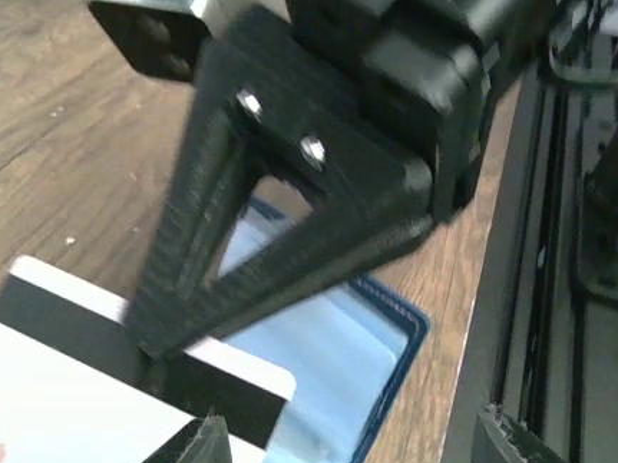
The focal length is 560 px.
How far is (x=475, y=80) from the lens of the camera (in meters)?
0.11

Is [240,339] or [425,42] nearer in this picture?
[425,42]

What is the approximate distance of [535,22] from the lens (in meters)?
0.14

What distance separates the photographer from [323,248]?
127mm

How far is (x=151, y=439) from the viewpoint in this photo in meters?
0.14

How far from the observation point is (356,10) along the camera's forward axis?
0.11 meters

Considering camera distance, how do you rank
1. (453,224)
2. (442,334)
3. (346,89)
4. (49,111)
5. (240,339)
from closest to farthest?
(346,89)
(240,339)
(442,334)
(453,224)
(49,111)

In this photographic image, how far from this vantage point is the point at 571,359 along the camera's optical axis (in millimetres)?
291

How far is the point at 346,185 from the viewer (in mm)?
126

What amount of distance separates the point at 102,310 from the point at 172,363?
0.079ft

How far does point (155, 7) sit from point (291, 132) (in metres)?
0.07

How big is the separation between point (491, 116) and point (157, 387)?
108mm

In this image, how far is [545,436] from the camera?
0.26m

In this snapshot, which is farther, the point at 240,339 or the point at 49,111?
the point at 49,111

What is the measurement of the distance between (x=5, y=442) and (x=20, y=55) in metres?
0.40

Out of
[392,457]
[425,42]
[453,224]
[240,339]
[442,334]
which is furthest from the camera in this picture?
[453,224]

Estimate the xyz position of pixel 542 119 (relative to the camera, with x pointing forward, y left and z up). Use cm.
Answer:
(46.2, -19.7, 9.4)

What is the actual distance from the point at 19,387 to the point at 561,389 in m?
0.24

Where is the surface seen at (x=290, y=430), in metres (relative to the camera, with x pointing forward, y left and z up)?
(0.242, 0.008, -0.086)

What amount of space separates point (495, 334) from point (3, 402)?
23.8 cm

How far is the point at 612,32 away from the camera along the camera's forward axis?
559 mm

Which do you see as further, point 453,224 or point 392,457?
point 453,224

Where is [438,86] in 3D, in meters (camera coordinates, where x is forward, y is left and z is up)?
(0.106, -0.025, 0.028)
